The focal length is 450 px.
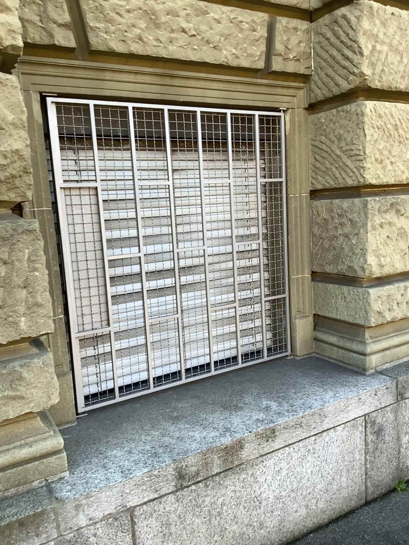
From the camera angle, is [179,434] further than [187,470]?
Yes

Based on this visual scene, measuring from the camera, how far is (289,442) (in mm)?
2131

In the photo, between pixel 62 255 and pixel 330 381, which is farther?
pixel 330 381

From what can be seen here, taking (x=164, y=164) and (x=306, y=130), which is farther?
(x=306, y=130)

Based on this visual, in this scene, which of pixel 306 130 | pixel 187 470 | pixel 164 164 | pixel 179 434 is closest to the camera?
pixel 187 470

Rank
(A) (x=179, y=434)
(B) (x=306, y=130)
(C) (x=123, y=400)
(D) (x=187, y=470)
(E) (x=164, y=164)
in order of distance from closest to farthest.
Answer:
1. (D) (x=187, y=470)
2. (A) (x=179, y=434)
3. (C) (x=123, y=400)
4. (E) (x=164, y=164)
5. (B) (x=306, y=130)

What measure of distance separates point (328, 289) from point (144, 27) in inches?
69.0

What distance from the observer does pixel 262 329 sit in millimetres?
2961

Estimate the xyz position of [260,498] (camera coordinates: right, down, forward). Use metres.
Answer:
(0.26, 1.06, 2.06)

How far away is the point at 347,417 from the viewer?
2.31 m

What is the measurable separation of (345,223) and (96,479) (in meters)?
1.82

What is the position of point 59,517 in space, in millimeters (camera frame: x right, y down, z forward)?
(-511, 892, 1605)

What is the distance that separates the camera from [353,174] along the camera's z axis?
2492mm

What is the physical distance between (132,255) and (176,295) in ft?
1.16

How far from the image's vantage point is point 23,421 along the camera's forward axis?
66.5 inches

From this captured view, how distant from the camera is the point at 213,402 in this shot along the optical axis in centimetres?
229

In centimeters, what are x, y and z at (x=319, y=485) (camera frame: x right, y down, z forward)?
(58, 109, 226)

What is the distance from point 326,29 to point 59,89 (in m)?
1.49

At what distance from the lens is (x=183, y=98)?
7.77 feet

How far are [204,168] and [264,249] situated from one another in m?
0.65

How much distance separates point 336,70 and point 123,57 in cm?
116

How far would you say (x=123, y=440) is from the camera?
6.45 feet

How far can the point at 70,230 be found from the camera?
6.99ft
